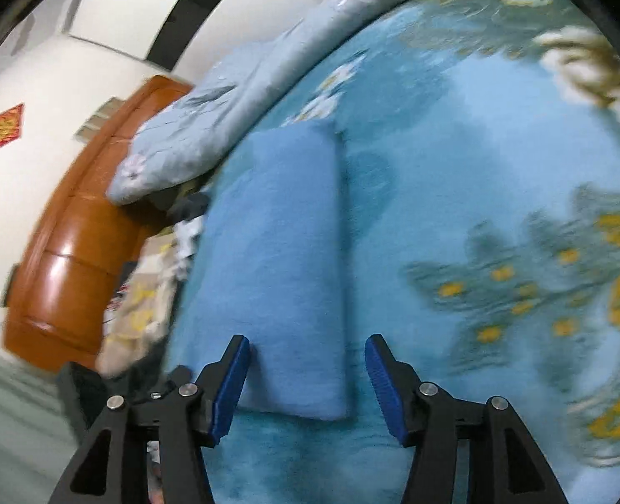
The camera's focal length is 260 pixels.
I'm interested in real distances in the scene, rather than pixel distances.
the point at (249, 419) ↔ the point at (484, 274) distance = 19 cm
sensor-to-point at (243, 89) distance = 54 cm
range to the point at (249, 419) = 17 cm
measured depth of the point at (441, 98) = 14 cm
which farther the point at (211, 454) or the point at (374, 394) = the point at (211, 454)
